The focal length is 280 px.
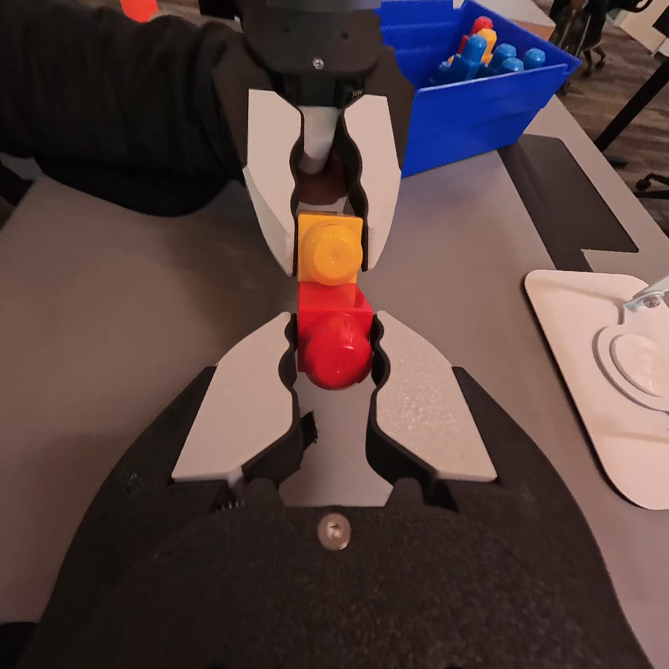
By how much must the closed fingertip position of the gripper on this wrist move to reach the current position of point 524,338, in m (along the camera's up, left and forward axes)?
(-0.013, -0.182, 0.126)

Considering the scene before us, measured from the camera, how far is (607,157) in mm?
1906

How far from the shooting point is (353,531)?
50mm

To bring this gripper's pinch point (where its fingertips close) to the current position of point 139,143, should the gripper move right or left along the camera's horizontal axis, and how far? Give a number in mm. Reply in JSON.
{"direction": "left", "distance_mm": 172}

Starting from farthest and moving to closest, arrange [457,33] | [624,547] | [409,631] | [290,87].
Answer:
[457,33]
[624,547]
[290,87]
[409,631]

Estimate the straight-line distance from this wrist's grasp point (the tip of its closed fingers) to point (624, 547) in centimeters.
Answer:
26.3

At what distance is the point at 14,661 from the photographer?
0.424ft

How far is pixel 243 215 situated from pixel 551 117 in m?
0.590

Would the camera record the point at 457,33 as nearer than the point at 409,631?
No

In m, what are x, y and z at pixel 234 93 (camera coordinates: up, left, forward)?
(0.119, 0.049, 0.138)

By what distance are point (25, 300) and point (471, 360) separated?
373mm

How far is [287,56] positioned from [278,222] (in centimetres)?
8.5

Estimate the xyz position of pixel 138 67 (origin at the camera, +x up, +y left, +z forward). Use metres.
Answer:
(0.206, 0.151, 0.217)

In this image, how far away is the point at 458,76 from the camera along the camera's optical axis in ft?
1.249

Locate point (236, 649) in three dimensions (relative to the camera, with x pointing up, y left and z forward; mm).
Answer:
(-42, 13, 38)

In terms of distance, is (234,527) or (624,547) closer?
(234,527)

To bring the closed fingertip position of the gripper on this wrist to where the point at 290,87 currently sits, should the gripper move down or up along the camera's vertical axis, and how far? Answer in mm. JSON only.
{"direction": "up", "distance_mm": 119}

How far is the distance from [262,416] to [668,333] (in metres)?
0.421

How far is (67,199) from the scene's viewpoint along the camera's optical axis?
276 millimetres

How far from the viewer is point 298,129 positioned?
141mm

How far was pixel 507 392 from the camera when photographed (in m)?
0.241

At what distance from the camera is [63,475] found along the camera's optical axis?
0.175m

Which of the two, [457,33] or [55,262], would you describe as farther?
[457,33]

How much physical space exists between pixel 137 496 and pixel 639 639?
0.989ft

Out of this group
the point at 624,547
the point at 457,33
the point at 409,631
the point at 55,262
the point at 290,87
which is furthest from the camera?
the point at 457,33

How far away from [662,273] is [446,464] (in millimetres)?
479

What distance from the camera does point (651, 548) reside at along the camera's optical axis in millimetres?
199
